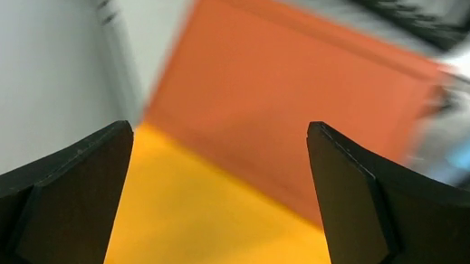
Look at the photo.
If the yellow folder near (212,231) were in the middle of the frame, which direction, left or right, would the camera turn to put the orange folder near (294,86) there instead?
(A) right
(B) left
Answer:
A
If the yellow folder near (212,231) were in the middle of the frame, which direction, left or right, would the camera turn to put the orange folder near (294,86) there instead?
(A) right
(B) left
Answer:
A
